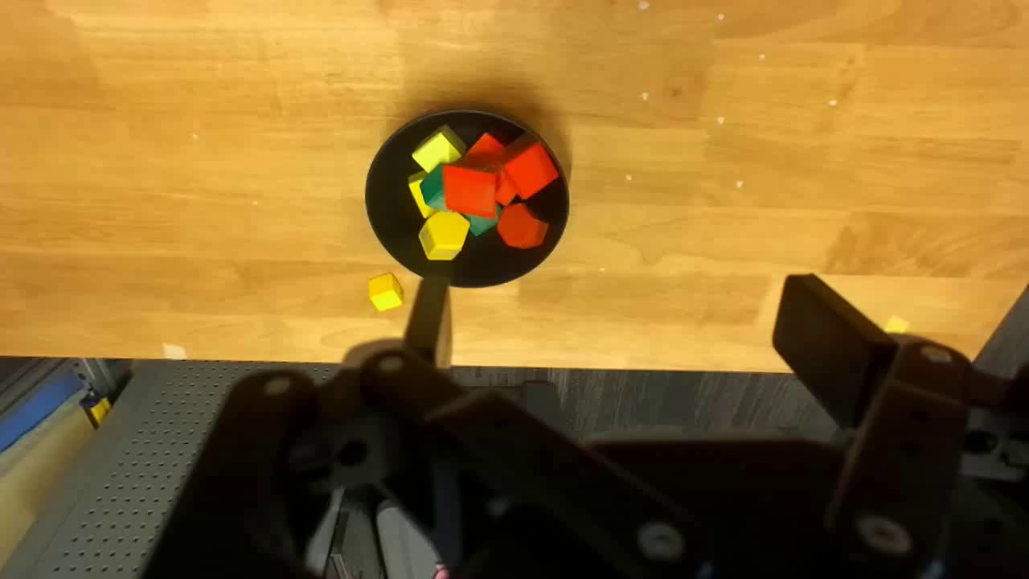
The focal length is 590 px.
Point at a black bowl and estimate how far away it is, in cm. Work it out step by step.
Location: (385, 214)
Edge pixels: (365, 198), (569, 198)
Size in pixels = 569 - 365 = 204 px
Actual size ≈ 17.6 cm
Distance from the camera = focal length · actual size / size in pixels = 590 · 17.6 / 204 = 50.9 cm
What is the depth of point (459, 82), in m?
0.48
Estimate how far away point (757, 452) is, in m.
0.09
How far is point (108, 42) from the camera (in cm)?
47.6
